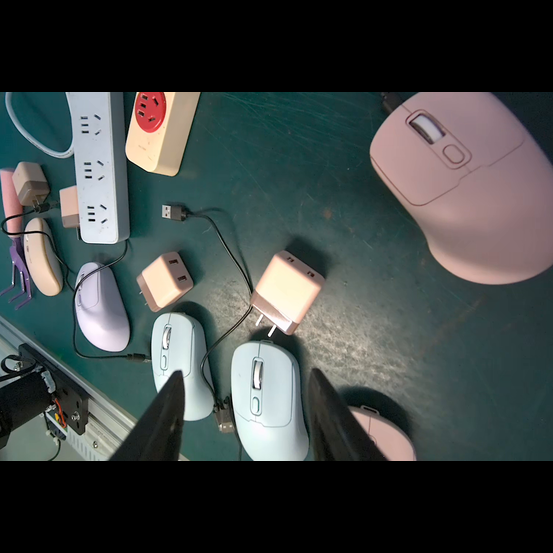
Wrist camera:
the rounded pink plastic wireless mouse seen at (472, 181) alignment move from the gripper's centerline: 110 millimetres right, 60 millimetres up
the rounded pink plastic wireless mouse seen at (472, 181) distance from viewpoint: 123 millimetres
